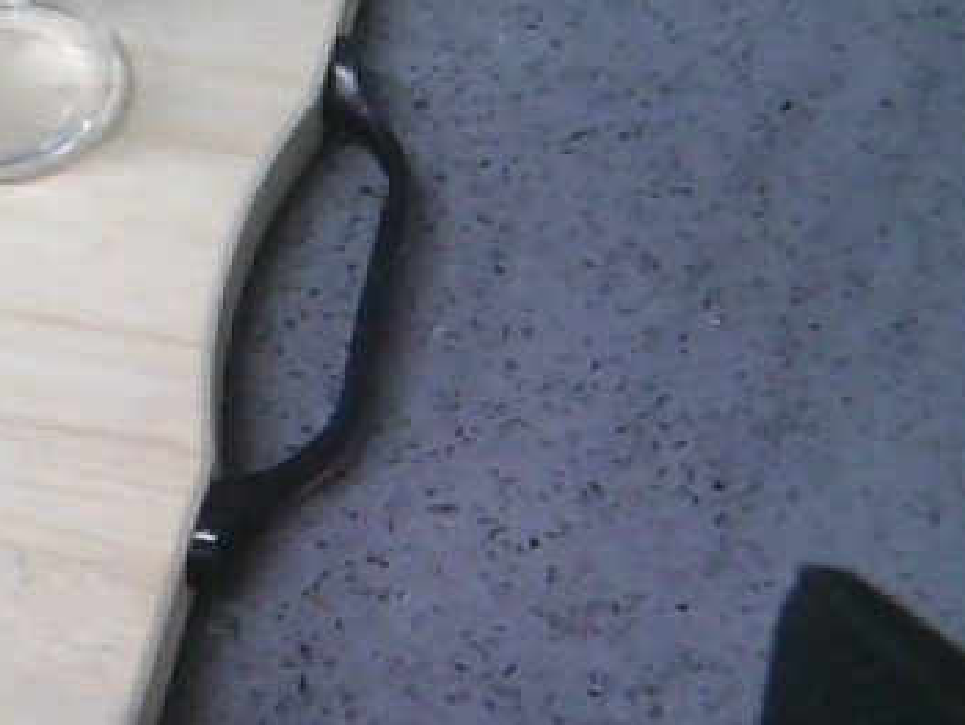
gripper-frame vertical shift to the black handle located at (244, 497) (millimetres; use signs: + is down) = 34
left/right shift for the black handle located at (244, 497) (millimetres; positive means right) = -17
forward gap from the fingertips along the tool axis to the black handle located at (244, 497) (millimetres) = 92
